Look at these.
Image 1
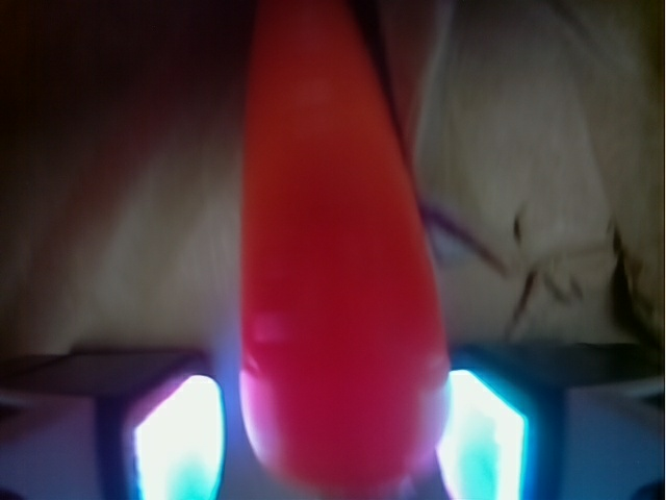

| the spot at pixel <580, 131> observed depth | 0.074 metres. |
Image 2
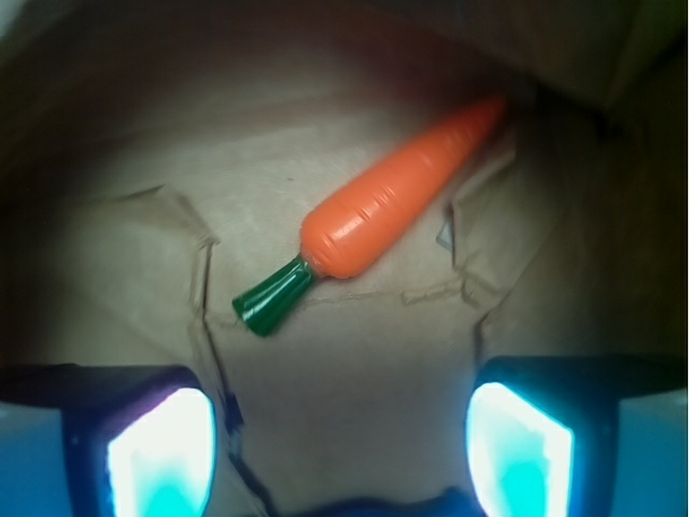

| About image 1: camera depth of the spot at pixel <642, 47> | 0.067 metres. |
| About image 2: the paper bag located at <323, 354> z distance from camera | 0.140 metres. |
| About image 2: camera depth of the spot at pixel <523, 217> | 0.144 metres. |
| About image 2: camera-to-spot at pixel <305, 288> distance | 0.134 metres. |
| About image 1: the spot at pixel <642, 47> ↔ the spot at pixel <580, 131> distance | 0.026 metres. |
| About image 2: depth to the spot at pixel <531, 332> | 0.144 metres. |
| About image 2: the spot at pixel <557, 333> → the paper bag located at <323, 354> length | 0.098 metres. |
